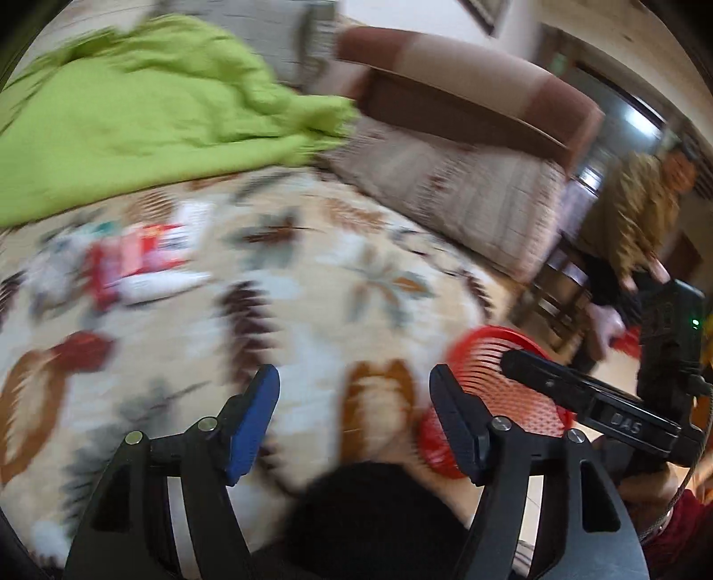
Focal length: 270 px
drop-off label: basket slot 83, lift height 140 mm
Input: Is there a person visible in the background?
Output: Yes, there's someone in the background on the right.
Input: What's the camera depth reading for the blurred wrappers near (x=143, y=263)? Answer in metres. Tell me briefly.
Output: The distance between the lens and the blurred wrappers near (x=143, y=263) is 0.245 m.
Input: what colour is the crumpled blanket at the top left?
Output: Lime green
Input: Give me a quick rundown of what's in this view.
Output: A gripper's black fingers reach over a sofa or bed covered in a leaf-patterned fabric, with a green blanket, a striped cushion and a blurry pile of small items on it. A red plastic basket sits off the edge on the right. Another gripper-like device marked DAS is held up at the right, and a person is in the background.
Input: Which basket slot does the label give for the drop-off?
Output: The label gives basket slot 83.
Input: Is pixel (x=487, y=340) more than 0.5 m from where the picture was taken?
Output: No
